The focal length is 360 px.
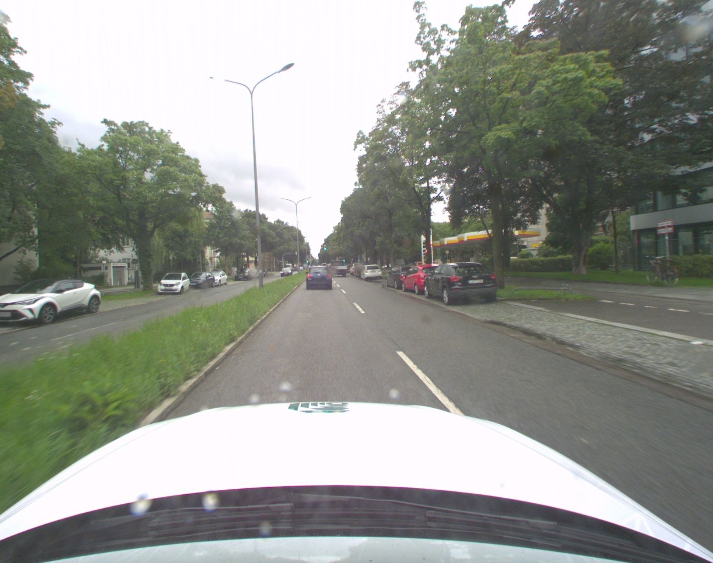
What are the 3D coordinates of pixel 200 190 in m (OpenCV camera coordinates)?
(-12.21, -6.94, 26.55)

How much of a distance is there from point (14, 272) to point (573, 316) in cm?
3464

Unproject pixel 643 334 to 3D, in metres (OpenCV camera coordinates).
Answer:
(5.42, 0.99, 7.80)

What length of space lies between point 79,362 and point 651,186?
22.8m

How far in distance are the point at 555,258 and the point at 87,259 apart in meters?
54.1

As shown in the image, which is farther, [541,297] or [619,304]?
[541,297]

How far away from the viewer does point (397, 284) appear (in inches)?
900

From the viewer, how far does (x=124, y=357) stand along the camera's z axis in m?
4.20

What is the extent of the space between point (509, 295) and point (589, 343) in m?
7.02

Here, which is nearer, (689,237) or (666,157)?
(666,157)

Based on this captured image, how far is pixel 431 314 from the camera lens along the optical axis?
11.5 metres

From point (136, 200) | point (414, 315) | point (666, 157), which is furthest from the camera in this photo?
point (136, 200)

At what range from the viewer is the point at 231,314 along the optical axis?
7437mm

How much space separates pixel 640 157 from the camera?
17.5 m

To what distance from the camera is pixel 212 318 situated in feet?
24.2

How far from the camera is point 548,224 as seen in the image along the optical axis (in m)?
33.3

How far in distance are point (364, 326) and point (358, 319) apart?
1.30m

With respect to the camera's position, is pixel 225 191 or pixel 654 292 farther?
pixel 225 191

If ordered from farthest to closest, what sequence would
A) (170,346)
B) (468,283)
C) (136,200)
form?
(136,200)
(468,283)
(170,346)

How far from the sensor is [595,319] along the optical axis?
9.59m

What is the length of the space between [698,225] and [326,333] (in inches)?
1193

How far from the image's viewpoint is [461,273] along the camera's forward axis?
13.5 m

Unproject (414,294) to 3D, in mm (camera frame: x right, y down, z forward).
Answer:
(2692, 577, 18537)
